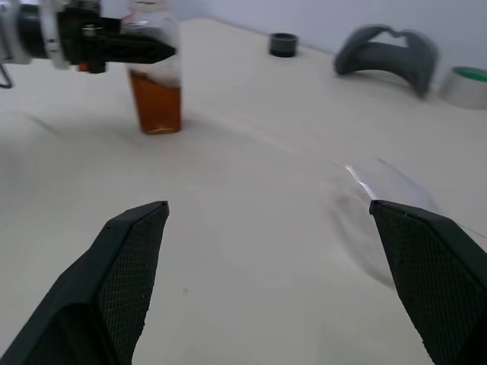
<question>If the arm adds an item to the left end of the row formed by the drink seen at [157, 102] and the cap seen at [283, 43], which one does it go next to, the cap seen at [283, 43] or the drink seen at [157, 102]?
a: the drink
b: the cap</question>
<answer>a</answer>
<question>If the image is given a quarter turn counterclockwise, would the drink seen at [157, 102] end up above or below the cap seen at [283, 43]?
a: above
b: below</question>
<answer>b</answer>
<question>Would you need to add to the bottle seen at [156, 83]'s x-coordinate to reach the centre's x?
a: yes
b: no</question>
<answer>a</answer>
<question>Assuming the cap seen at [283, 43] and the bottle seen at [156, 83] were identical in real size, which would cover fewer pixels, the bottle seen at [156, 83] or the cap seen at [283, 43]?
a: the cap
b: the bottle</question>
<answer>a</answer>
